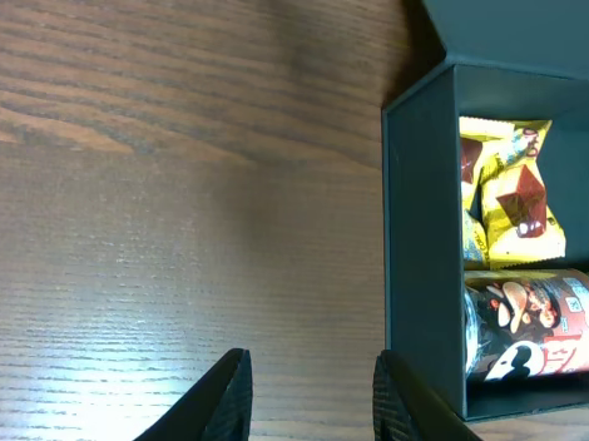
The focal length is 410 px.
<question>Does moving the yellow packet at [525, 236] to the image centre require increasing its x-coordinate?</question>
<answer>no</answer>
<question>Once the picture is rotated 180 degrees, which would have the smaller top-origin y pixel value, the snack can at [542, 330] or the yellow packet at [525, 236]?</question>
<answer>the snack can</answer>
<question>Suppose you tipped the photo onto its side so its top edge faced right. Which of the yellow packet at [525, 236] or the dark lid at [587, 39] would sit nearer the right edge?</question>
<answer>the dark lid</answer>
